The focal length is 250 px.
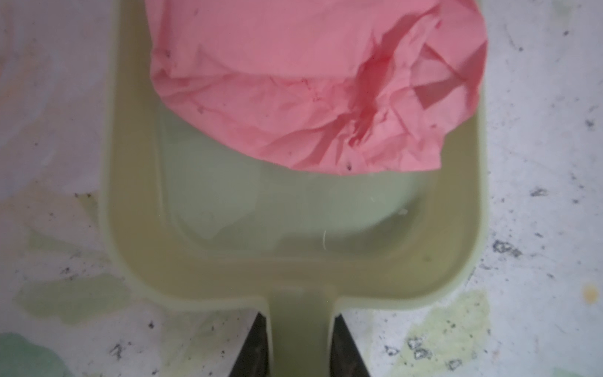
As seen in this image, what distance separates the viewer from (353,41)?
0.225 ft

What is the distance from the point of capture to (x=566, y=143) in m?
0.11

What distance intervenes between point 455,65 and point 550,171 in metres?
0.07

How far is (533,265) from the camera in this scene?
0.11m

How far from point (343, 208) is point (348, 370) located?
53 mm

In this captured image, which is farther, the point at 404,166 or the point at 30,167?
the point at 30,167

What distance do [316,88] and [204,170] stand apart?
0.06 metres

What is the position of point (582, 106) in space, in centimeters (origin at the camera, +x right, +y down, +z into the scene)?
(11.9, -3.2, 10.6)

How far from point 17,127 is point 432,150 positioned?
15.6 cm

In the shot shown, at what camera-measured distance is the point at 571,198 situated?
10.8cm

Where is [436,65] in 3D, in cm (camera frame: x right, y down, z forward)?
(4.1, -3.5, 7.5)

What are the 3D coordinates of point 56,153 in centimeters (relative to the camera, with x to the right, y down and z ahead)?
(-9.8, -1.3, 9.9)

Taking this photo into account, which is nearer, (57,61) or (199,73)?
(199,73)

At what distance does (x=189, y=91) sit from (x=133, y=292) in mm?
81

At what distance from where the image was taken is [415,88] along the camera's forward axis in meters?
0.07

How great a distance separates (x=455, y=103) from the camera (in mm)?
75

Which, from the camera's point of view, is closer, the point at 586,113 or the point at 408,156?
the point at 408,156

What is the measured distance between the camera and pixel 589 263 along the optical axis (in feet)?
0.36

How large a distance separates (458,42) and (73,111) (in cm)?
14.0

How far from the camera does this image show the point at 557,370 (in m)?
0.11

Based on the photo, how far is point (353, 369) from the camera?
68 millimetres
